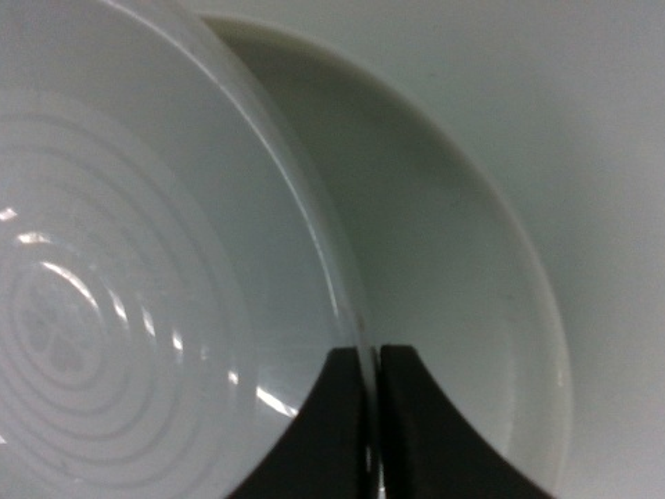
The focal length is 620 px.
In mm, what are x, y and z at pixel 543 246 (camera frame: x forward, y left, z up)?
(156, -53, 1)

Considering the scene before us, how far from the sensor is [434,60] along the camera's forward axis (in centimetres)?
15.6

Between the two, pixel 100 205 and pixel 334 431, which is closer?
pixel 334 431

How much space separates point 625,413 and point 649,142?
0.07 meters

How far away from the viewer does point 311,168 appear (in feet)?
0.55

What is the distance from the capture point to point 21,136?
16.5cm

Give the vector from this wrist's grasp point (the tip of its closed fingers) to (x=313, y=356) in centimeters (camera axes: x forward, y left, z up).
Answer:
(3.8, 1.4, 0.6)

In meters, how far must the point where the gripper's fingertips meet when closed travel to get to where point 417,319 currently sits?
0.05

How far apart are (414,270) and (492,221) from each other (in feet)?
0.08

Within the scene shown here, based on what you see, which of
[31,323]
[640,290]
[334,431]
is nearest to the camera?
[334,431]

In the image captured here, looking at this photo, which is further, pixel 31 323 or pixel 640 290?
pixel 31 323

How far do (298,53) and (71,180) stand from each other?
0.07m

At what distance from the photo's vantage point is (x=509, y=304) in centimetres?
15.8

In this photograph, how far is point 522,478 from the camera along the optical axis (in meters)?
0.08

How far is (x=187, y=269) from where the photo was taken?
0.16m

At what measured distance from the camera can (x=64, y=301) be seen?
0.17 meters

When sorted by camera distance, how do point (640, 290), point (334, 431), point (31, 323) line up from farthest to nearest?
point (31, 323) > point (640, 290) > point (334, 431)

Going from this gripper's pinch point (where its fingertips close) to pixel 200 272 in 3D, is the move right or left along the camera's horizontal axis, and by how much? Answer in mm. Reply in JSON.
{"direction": "left", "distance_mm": 43}

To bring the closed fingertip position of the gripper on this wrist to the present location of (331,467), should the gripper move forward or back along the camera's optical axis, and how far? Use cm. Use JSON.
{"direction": "back", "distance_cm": 3.6}

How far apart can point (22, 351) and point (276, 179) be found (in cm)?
9.3

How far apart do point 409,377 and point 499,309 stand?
5.6cm

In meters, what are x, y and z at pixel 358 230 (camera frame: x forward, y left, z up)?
(0.168, -0.007, 0.005)

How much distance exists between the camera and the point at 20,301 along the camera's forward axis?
0.18m

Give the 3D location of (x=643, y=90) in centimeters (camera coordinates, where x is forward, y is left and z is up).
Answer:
(14.8, -7.4, 3.8)

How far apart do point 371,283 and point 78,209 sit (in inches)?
3.14

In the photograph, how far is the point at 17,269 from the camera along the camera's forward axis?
0.18 meters
